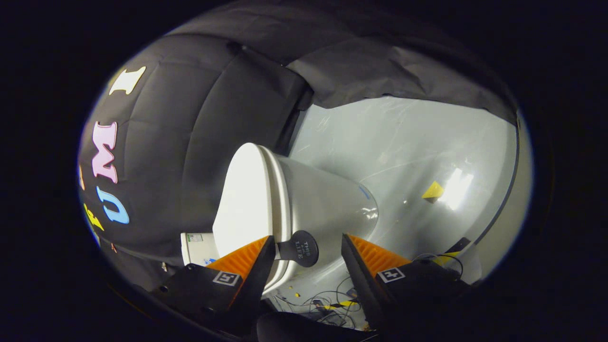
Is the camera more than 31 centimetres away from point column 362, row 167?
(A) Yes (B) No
A
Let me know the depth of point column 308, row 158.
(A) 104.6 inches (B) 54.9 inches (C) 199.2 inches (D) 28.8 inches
D
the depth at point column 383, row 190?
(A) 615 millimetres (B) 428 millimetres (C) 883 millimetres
B
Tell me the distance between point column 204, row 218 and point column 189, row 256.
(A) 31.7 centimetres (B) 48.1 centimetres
B
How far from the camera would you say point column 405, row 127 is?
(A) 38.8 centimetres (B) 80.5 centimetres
A
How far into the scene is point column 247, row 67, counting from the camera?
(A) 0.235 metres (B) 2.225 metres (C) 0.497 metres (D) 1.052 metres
C
